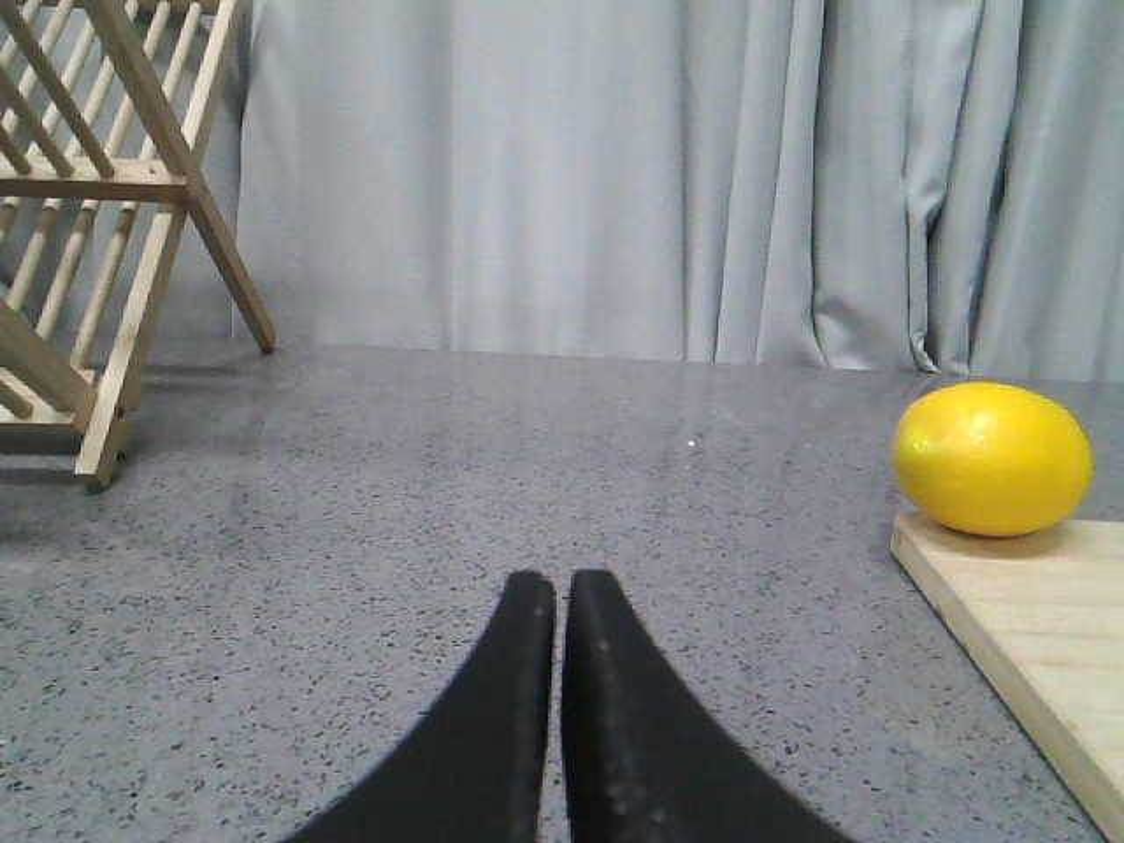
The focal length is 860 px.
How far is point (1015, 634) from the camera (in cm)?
30.3
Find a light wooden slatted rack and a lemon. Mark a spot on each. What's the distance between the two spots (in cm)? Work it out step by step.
Light wooden slatted rack: pixel (67, 167), depth: about 49.5 cm
Lemon: pixel (993, 457), depth: about 34.2 cm
Offset across the image: about 47.4 cm
Depth offset = 49.5 - 34.2 = 15.3 cm
Total distance = sqrt(offset across the image^2 + depth offset^2) = sqrt(47.4^2 + 15.3^2) = 49.8 cm
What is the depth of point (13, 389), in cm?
42.7
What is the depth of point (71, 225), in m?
0.538
